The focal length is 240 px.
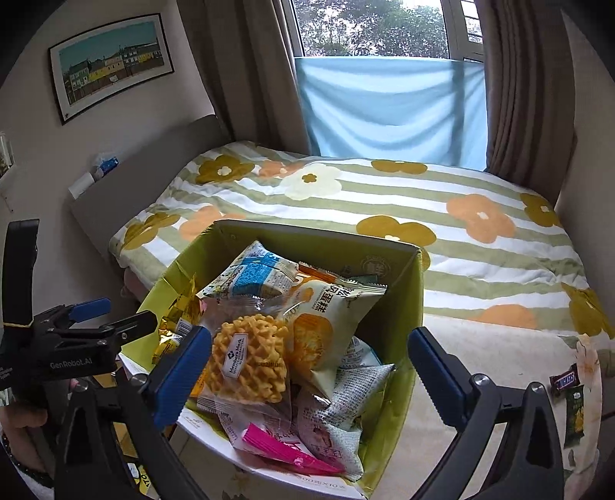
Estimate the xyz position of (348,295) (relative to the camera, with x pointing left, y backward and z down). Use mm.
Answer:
(-35, -203, 28)

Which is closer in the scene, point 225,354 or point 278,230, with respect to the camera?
point 225,354

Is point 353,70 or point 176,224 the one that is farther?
point 353,70

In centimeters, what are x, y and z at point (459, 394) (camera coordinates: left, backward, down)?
(-5.0, -5.8, 4.4)

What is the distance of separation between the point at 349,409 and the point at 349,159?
1.15 metres

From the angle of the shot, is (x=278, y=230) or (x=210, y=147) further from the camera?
(x=210, y=147)

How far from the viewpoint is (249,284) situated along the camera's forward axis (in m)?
0.25

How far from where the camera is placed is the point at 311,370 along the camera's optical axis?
183mm

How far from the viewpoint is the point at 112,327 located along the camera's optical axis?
0.12 metres

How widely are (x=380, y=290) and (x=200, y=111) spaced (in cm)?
159.0

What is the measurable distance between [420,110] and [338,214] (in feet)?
2.86

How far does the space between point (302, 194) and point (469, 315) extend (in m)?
0.76

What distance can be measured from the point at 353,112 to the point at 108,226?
1.45 m

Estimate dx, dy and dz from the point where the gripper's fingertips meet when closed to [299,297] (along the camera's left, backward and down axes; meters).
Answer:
(0.009, -0.090, -0.004)

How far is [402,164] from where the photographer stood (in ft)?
3.23

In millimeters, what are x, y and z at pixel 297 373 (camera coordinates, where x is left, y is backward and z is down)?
(9, -188, 95)

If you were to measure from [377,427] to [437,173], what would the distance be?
104.4cm

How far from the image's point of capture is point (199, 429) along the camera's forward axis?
0.15 meters

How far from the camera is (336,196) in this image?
2.975ft

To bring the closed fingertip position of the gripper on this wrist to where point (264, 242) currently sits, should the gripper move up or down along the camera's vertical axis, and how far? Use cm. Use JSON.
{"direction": "up", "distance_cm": 6.5}

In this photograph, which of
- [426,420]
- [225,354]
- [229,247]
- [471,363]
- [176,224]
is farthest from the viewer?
[176,224]

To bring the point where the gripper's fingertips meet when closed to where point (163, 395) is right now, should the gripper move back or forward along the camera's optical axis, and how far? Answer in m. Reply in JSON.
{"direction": "back", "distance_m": 0.070}

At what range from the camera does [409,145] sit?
3.890 feet

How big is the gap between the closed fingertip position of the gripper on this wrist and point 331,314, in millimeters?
71

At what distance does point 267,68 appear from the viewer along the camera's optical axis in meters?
0.97

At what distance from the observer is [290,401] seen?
174 mm

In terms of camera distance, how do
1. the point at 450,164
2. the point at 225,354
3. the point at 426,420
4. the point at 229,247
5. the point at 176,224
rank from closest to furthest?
the point at 225,354
the point at 426,420
the point at 229,247
the point at 176,224
the point at 450,164
